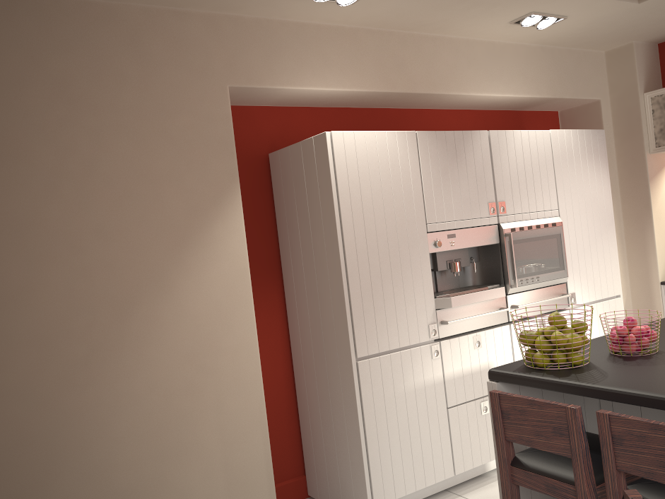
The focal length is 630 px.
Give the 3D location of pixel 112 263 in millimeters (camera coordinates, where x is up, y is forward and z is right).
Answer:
(-72, 3120, -1100)

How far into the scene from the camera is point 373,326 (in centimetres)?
359

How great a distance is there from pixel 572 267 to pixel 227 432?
2719 mm

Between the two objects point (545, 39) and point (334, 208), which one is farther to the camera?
point (545, 39)

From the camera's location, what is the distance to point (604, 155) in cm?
483

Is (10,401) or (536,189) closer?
(10,401)

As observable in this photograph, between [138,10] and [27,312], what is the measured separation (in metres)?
1.62

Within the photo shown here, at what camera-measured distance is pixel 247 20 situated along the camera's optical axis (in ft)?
11.8

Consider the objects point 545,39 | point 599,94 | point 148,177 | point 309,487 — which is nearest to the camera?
point 148,177

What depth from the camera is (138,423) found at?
315 centimetres

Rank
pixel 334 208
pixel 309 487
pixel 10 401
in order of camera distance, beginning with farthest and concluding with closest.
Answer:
pixel 309 487 → pixel 334 208 → pixel 10 401

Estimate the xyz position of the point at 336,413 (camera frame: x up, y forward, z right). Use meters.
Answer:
(-0.97, 3.71, 0.02)

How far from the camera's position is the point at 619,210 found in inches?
213

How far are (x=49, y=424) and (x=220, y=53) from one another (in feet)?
6.94

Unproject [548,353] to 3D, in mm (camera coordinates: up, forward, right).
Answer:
(-449, 2734, 935)

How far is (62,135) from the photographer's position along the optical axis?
3.02 meters

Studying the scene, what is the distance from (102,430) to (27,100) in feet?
5.35

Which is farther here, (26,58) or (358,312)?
(358,312)

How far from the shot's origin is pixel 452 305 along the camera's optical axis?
151 inches

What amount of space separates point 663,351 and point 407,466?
1.61 meters

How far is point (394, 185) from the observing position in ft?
12.2

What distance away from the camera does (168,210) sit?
129 inches

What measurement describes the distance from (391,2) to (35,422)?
2.93 meters
